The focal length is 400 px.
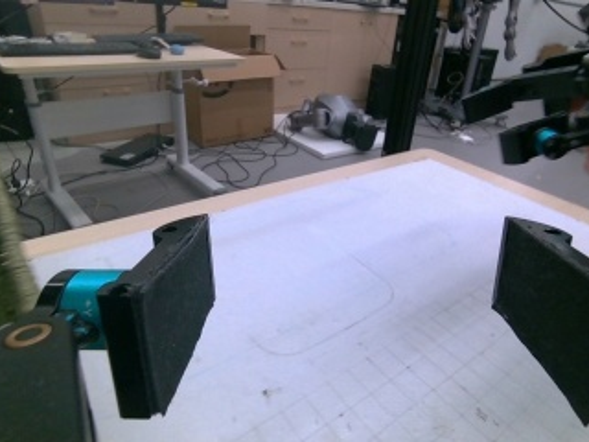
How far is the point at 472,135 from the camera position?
3.061m

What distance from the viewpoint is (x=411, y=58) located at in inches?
54.48

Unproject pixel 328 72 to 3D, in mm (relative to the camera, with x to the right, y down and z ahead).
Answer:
(270, -1162, 3122)

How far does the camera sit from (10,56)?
1.283m

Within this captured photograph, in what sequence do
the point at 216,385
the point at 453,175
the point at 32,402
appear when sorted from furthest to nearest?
the point at 453,175
the point at 216,385
the point at 32,402

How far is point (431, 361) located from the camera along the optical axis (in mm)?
301

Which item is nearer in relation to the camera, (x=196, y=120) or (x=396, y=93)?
(x=396, y=93)

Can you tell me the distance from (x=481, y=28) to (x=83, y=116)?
304.3cm

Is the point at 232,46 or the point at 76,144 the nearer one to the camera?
the point at 76,144

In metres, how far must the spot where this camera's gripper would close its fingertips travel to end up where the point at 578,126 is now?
0.195

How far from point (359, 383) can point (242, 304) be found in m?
0.121

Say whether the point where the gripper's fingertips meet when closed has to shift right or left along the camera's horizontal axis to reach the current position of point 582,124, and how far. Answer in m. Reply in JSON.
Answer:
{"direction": "right", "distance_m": 0.150}

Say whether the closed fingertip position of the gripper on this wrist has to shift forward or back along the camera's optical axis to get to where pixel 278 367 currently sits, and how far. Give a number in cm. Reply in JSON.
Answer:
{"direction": "forward", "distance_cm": 17.9}

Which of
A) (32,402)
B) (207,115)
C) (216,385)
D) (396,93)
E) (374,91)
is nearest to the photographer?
(32,402)

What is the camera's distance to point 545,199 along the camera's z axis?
57.9 cm

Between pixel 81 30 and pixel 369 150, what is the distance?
1.704m

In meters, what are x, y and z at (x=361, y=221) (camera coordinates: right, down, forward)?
(0.082, 0.001, 0.483)

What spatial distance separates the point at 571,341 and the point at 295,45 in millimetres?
3054

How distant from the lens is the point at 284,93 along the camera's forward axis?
2.964 meters

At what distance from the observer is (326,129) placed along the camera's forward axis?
2619 millimetres

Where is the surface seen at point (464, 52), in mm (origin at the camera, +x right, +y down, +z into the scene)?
(1495, -1478, 3416)

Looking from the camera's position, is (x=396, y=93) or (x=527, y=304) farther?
(x=396, y=93)

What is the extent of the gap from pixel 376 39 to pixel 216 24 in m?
1.451

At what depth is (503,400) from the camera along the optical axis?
0.273 metres

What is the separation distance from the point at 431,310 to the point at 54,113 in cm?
176.6

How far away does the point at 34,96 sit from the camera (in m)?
1.542

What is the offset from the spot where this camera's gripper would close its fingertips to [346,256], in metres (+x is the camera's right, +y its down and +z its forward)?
(0.040, 0.030, 0.304)
